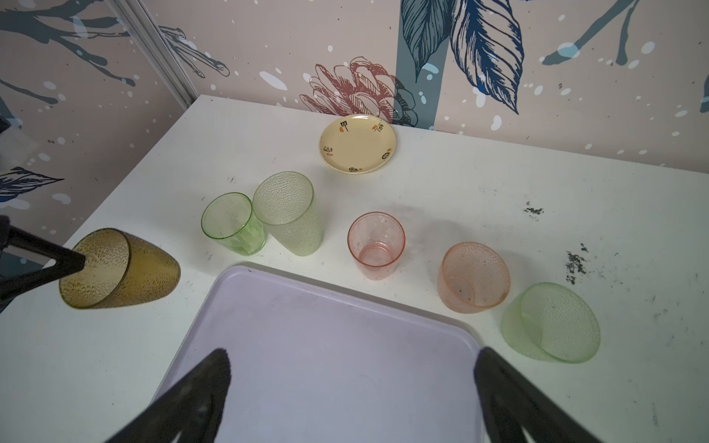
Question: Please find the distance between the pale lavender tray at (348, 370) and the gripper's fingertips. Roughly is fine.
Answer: About 25 centimeters straight-line.

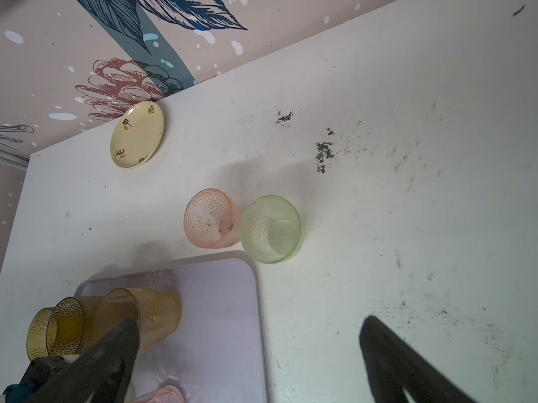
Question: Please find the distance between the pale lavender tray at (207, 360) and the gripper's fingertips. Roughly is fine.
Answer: About 29 centimeters straight-line.

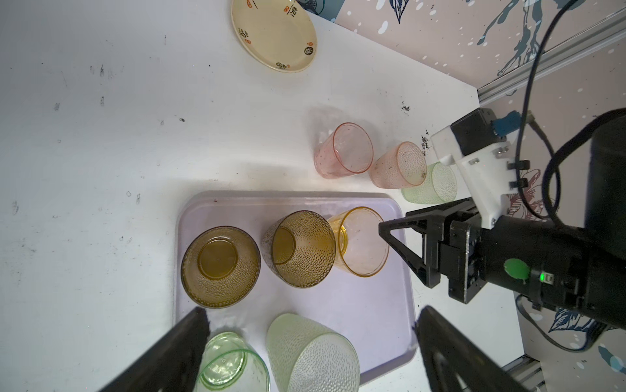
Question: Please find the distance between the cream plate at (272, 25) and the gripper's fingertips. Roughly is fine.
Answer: About 44 centimeters straight-line.

